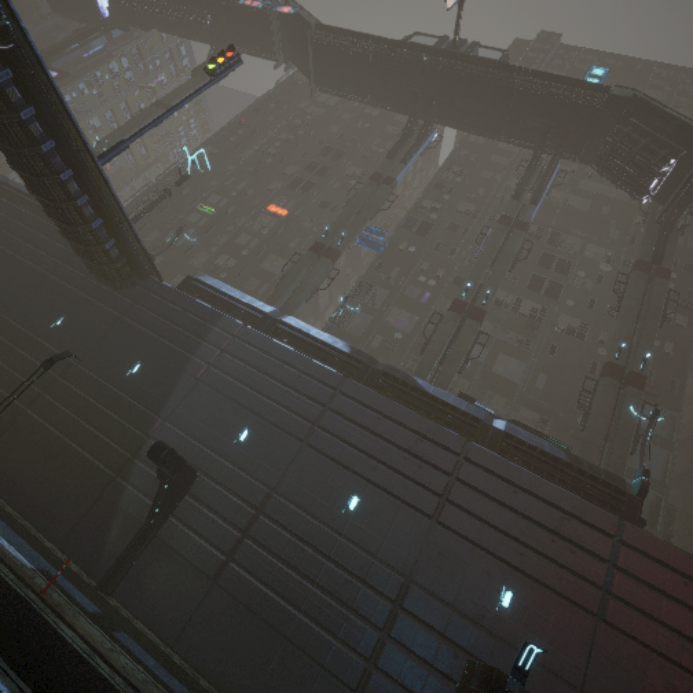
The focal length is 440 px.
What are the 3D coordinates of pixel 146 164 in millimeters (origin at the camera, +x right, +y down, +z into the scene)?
(-36185, -33042, 75984)

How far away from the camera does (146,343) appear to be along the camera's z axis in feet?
71.3

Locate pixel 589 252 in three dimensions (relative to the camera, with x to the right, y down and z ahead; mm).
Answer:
(21558, -8541, 39598)

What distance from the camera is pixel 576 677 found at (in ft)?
50.0

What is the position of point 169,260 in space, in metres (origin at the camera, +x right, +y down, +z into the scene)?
(-15.68, -7.70, 37.91)

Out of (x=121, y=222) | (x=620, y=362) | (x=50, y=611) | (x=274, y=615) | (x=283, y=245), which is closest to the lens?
(x=50, y=611)

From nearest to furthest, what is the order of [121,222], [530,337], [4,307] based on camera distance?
1. [121,222]
2. [4,307]
3. [530,337]

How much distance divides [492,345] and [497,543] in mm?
19878

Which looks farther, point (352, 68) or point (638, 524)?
point (352, 68)

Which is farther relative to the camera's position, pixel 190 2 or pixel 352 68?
pixel 190 2

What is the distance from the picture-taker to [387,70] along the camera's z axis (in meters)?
35.3

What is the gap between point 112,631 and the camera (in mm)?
13170

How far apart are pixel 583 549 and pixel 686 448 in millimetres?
24520

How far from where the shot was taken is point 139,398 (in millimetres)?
20424

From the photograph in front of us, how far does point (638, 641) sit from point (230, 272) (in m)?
33.2

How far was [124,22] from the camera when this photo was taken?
48543mm

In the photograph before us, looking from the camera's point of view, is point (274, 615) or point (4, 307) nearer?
point (274, 615)

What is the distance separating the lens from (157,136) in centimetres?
7578

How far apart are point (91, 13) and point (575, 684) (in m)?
74.1

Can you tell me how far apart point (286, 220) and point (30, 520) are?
30686mm

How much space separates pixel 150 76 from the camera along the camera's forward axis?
6885 centimetres

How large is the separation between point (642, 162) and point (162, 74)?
7480 cm

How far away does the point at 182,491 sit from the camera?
1752cm
